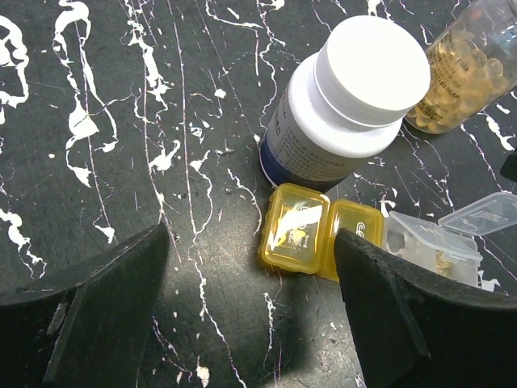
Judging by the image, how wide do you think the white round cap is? 4 centimetres wide.
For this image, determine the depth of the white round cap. It's roughly 11 centimetres from the lens.
